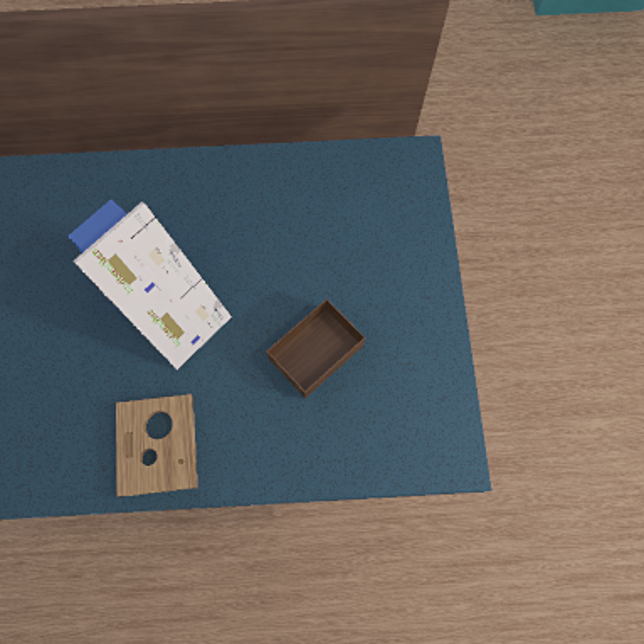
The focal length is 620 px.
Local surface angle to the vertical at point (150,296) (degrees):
32
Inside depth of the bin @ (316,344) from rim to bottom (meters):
0.04
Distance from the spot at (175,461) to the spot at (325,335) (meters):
0.27
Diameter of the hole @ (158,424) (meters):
0.04
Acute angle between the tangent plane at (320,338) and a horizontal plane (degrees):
0
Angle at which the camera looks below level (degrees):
71
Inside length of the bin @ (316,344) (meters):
0.11
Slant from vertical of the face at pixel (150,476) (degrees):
90
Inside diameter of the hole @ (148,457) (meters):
0.02
